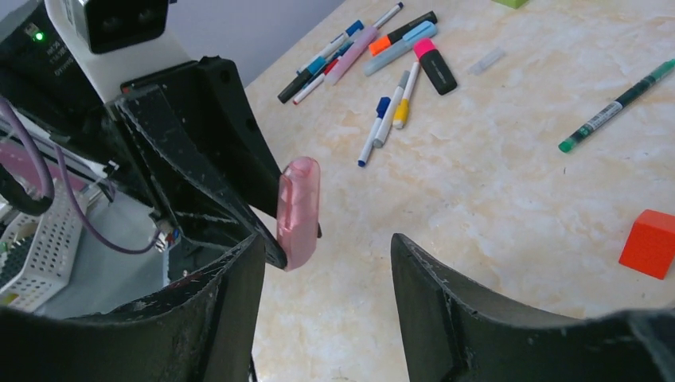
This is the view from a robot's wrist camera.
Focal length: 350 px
Question: Give me the fingertip distance to the green pen @ (591, 126).
Answer: 28.5 centimeters away.

Question: Along the gripper's pointing direction, how far is the fingertip plane from the white pen @ (380, 138)?
Answer: The white pen @ (380, 138) is 24.8 centimeters ahead.

Question: Is the white pen @ (380, 138) left or right of the gripper, and by how much?
Answer: Around 5.8 centimeters to the right.

